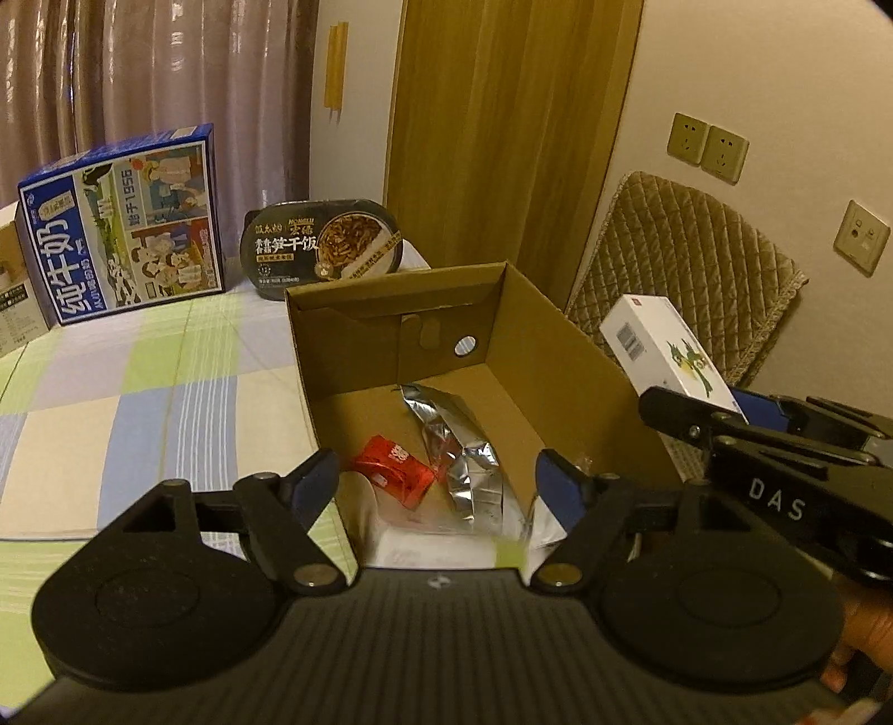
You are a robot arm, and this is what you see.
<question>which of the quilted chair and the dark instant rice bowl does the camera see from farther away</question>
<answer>the quilted chair</answer>
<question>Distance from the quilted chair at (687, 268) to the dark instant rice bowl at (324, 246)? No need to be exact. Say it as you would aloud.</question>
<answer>sixty centimetres</answer>
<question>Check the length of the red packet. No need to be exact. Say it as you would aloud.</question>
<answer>seven centimetres</answer>
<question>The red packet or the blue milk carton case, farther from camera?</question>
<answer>the blue milk carton case</answer>
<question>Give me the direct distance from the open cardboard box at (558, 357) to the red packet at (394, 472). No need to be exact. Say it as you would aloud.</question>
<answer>seventeen centimetres</answer>
